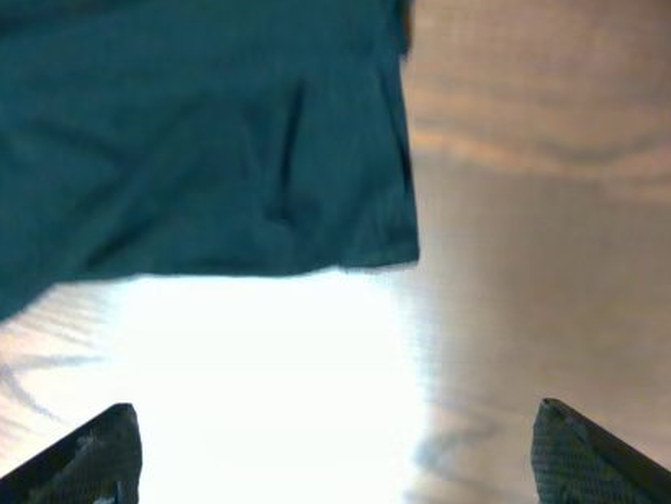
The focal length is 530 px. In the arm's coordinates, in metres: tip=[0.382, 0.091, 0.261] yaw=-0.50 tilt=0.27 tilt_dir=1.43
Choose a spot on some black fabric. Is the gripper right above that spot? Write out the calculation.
Black fabric: pixel (99, 118)
Spot straight below the gripper: (373, 232)
Gap right in the picture ≈ -0.188 m
Gap up in the picture ≈ 0.074 m
Picture right, in the arm's axes = (cos(yaw), sin(yaw)) = (cos(-0.50), sin(-0.50)) = (0.878, -0.479)
Picture up, in the arm's axes = (-sin(yaw), cos(yaw)) = (0.479, 0.878)
Move = gap right × picture right + gap up × picture up = -0.188 × (0.878, -0.479) + 0.074 × (0.479, 0.878) = (-0.130, 0.155) m
New position = tip + move = (0.382, 0.091) + (-0.130, 0.155) = (0.252, 0.246) m
Distance to move = √((-0.130)² + 0.155²) = 0.202 m
Lined up (within 0.02 m)? 0.202 ≥ 0.02, so no
